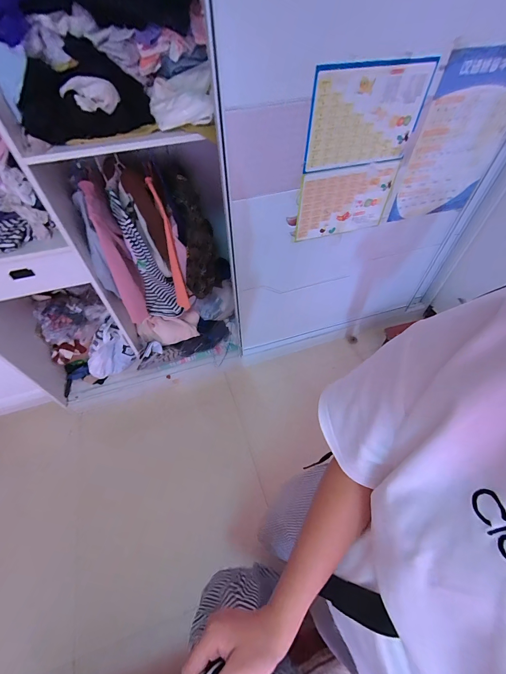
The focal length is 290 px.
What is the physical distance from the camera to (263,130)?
82.5 cm

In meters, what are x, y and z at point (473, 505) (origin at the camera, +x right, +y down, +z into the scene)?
(0.147, 0.112, 0.191)

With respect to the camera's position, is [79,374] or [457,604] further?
[79,374]

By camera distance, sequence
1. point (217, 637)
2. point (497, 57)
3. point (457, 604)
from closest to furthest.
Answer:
point (457, 604) → point (217, 637) → point (497, 57)

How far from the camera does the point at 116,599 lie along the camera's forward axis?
4.258 feet

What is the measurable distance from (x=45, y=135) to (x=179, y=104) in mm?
403

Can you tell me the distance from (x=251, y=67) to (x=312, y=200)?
1.401 ft

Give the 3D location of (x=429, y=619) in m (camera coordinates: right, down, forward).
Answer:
(0.141, 0.226, 0.230)

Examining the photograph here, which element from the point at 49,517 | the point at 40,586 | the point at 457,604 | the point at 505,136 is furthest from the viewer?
the point at 49,517

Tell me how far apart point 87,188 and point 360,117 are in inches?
37.21

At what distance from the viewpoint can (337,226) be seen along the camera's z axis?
1160 mm

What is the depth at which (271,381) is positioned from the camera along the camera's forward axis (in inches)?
71.31

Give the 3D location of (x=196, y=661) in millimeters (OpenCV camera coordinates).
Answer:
(-60, 345, 306)

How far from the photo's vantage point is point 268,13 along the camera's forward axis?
0.544 metres

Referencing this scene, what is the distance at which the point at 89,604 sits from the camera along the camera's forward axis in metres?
1.251

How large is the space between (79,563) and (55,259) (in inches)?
56.13

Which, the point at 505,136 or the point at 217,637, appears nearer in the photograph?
the point at 217,637

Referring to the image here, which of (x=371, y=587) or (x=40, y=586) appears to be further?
(x=40, y=586)

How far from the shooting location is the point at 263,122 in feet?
2.624

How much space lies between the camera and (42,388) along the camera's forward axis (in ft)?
4.560

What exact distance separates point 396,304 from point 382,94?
3.672 feet

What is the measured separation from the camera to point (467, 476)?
194 mm

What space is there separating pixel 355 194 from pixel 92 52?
0.920m
